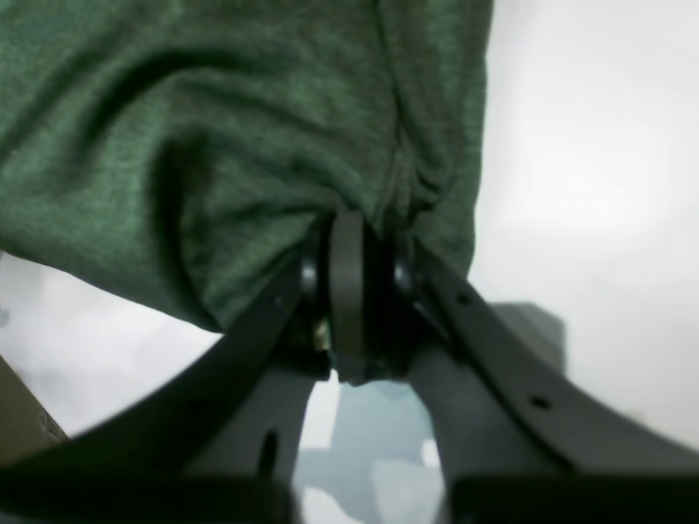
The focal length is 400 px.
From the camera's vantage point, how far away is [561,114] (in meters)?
0.107

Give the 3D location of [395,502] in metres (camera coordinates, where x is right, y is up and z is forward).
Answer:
(0.017, -0.086, 0.141)

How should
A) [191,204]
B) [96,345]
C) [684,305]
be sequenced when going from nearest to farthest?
1. [684,305]
2. [191,204]
3. [96,345]

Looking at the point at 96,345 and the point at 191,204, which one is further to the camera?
the point at 96,345

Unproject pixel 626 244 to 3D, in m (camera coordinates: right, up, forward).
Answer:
(0.075, 0.005, 0.100)

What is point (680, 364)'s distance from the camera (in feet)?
0.312

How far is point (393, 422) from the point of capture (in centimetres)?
14.0

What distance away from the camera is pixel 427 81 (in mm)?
114

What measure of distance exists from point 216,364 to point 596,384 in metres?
0.099

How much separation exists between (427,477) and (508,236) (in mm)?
87

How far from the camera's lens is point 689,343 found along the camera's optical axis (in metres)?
0.094

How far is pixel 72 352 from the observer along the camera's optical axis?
0.219 meters

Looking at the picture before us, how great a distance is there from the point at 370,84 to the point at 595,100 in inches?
2.48

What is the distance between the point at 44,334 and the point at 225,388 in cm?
22.2

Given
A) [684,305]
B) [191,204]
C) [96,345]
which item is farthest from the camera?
[96,345]

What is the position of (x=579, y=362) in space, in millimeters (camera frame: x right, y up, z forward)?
(65, -28, 106)

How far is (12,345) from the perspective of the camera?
0.247 metres

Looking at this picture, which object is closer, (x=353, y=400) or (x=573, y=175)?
(x=573, y=175)

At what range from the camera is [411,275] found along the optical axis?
89 mm

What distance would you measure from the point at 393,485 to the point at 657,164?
132 mm

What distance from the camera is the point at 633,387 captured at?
0.100 metres

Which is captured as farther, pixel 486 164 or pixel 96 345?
pixel 96 345
